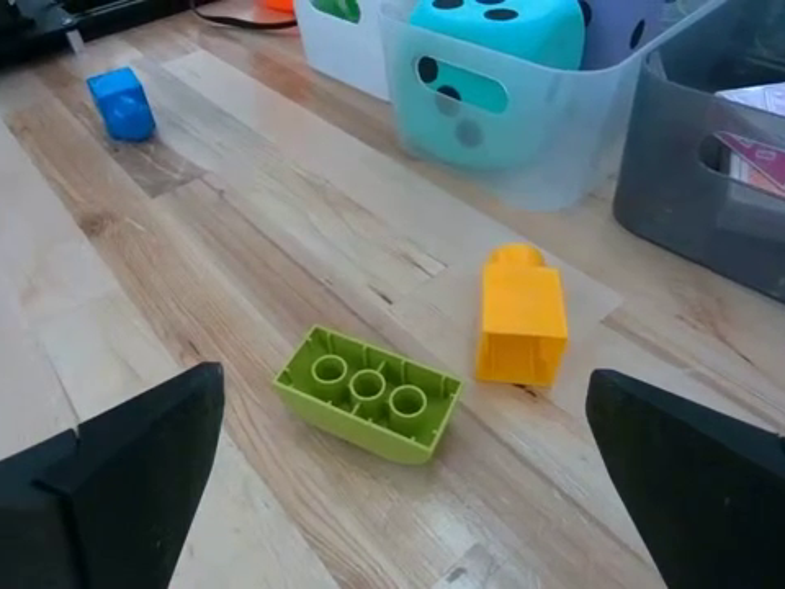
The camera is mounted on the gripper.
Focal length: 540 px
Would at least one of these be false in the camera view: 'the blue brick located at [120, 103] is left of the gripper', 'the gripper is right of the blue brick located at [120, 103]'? no
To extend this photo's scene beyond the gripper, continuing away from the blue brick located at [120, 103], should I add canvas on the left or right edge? right
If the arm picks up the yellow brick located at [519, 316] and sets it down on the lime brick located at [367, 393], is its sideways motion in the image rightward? no
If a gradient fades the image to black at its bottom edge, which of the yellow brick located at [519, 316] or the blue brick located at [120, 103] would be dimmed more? the yellow brick
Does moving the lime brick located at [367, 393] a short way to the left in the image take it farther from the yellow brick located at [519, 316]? yes
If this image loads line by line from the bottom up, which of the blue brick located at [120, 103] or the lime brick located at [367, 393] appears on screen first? the lime brick
